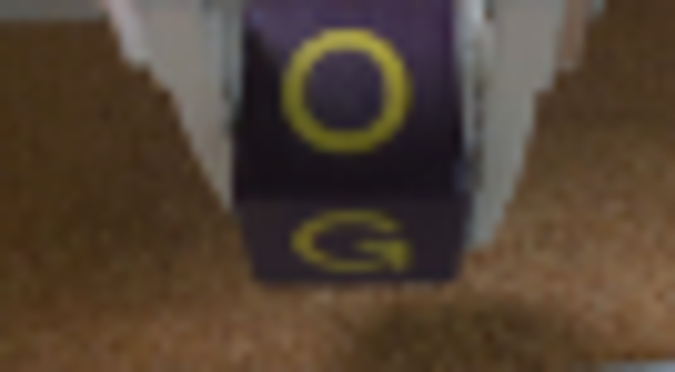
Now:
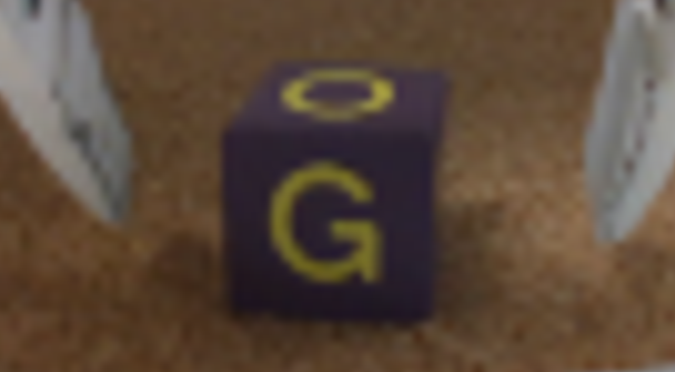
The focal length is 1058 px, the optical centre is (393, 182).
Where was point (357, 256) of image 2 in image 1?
moved
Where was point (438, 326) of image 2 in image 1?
[501, 327]
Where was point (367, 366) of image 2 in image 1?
[447, 358]
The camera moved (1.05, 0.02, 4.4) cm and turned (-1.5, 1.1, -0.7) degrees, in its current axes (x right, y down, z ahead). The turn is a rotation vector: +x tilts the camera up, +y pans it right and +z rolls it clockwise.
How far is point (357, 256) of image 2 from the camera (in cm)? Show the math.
In image 1: it moved, so can't triangulate
Depth ≈ 17.8 cm
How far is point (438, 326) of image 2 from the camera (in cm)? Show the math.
In image 1: (501, 327)
Lens distortion: small
Corrected for the turn = (501, 327) rotated by (1.5, -1.1, 0.7) degrees = (479, 300)
Disparity in x = 479 - 438 = 41 px
Pixels from centre = 479 - 393 = 86 px
Depth = (focal length · move right - pixels from centre · move ahead) / disparity = (1058 · 1.05 - 86 · 4.4) / 41 = (1110.9 - 378.4) / 41 = 732.5 / 41 = 17.9 cm
